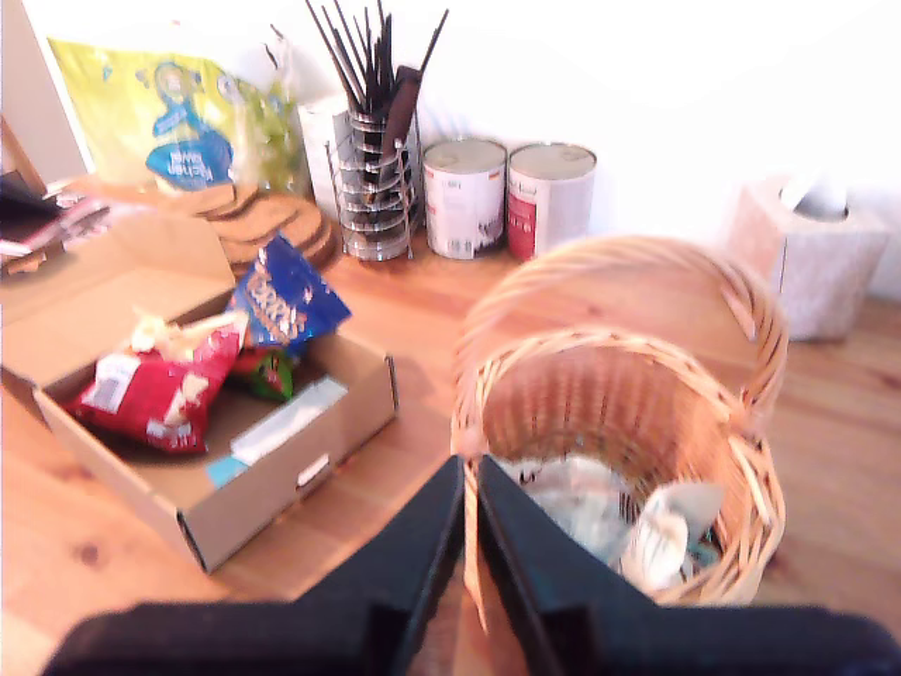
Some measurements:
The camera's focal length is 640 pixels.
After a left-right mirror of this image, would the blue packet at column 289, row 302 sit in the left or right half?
right
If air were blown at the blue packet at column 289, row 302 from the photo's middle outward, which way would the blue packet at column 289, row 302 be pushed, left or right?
left
